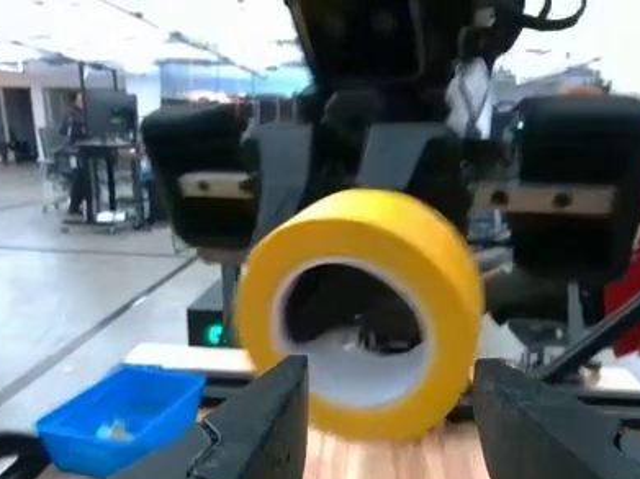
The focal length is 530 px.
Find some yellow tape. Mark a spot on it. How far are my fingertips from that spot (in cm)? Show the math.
Where the fingertips would meet: at (395, 391), depth ≈ 11.0 cm
Yellow tape: at (372, 229), depth ≈ 11.3 cm
Ahead = object depth - fingertip depth = 11.3 - 11.0 = 0.3 cm
Right of the fingertips ≈ -0.4 cm
Down from the fingertips ≈ -3.4 cm
Straight-line distance = sqrt(ahead^2 + right^2 + down^2) = sqrt(0.3^2 + (-0.4)^2 + (-3.4)^2) = 3.4 cm
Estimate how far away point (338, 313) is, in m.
0.147
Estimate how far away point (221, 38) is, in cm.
456.0
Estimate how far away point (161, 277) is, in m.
4.249
